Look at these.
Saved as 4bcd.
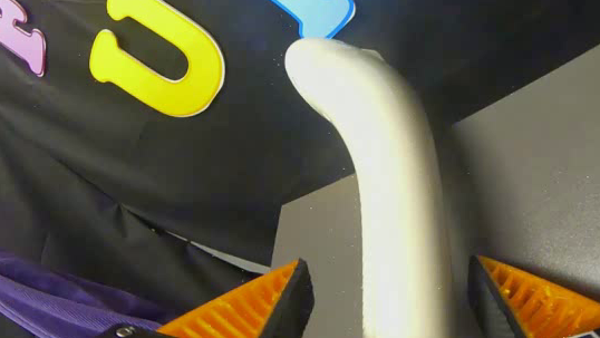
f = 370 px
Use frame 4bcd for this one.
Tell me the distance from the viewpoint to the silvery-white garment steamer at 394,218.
13.9 centimetres
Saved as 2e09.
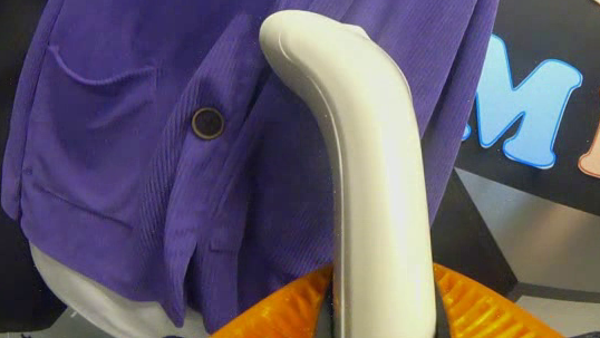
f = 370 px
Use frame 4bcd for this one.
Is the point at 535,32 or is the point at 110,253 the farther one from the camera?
The point at 110,253
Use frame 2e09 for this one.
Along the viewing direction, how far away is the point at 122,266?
27.1 centimetres
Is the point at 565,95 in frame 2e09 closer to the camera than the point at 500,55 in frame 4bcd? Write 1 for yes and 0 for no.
0
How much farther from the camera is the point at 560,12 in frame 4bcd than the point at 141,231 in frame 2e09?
11.2 centimetres
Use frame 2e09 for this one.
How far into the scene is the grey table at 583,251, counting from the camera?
31.4 centimetres
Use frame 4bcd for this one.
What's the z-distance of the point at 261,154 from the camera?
77.8 centimetres
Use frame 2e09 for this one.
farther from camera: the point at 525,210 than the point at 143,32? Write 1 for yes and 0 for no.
1
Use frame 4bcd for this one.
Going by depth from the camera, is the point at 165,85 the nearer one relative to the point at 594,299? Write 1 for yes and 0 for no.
0
